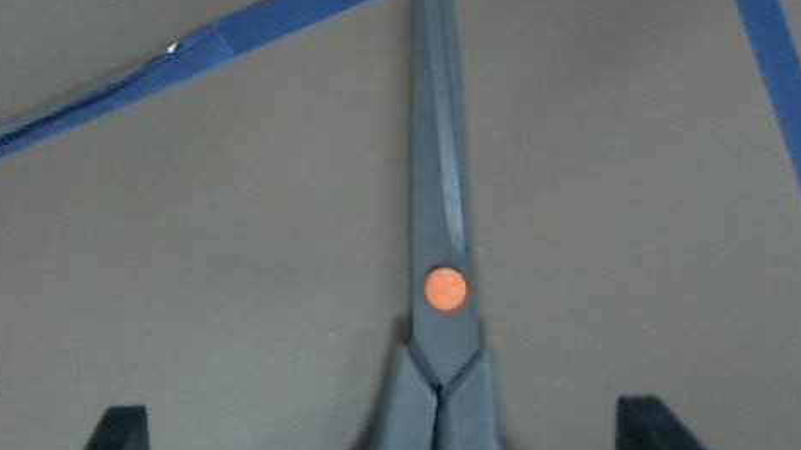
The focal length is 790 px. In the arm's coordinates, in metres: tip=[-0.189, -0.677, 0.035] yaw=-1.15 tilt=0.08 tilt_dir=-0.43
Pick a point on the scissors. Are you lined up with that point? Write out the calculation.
Scissors: pixel (438, 283)
Where the gripper would land: (360, 361)
Gap right in the picture ≈ 0.018 m
Gap up in the picture ≈ 0.020 m
Picture right, in the arm's axes = (cos(yaw), sin(yaw)) = (cos(-1.15), sin(-1.15)) = (0.408, -0.913)
Picture up, in the arm's axes = (-sin(yaw), cos(yaw)) = (0.913, 0.408)
Move = gap right × picture right + gap up × picture up = 0.018 × (0.408, -0.913) + 0.020 × (0.913, 0.408) = (0.026, -0.008) m
New position = tip + move = (-0.189, -0.677) + (0.026, -0.008) = (-0.163, -0.685) m
Distance to move = √(0.026² + (-0.008)²) = 0.027 m
Lined up (within 0.02 m)? 0.027 ≥ 0.02, so no
